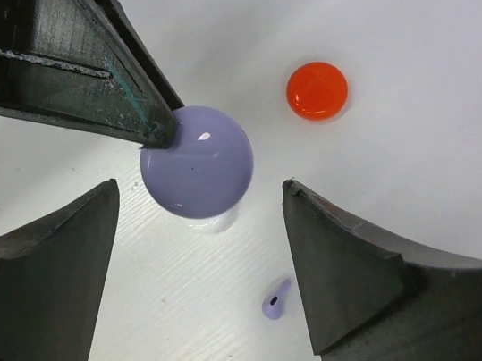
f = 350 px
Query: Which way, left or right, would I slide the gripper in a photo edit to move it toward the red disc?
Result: right
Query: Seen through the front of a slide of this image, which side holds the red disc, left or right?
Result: right
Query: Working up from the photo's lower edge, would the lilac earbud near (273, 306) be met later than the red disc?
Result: no
